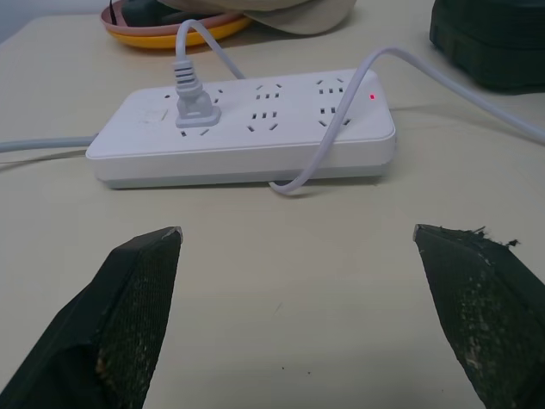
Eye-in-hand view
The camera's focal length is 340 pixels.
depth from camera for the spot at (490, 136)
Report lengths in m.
0.23 m
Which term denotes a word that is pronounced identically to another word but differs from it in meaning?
Homophone
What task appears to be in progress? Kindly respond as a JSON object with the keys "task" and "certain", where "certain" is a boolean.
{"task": "possibly manipulating a plug or cable at an outlet unit", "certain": false}
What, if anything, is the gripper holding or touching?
Nothing; the jaws are empty.
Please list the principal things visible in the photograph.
Power strip, plug, cables, stacked dishes, beige item, dark green object, table, gripper jaws
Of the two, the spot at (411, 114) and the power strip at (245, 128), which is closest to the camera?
the power strip at (245, 128)
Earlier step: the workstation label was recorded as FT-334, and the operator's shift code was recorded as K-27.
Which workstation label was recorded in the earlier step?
FT-334
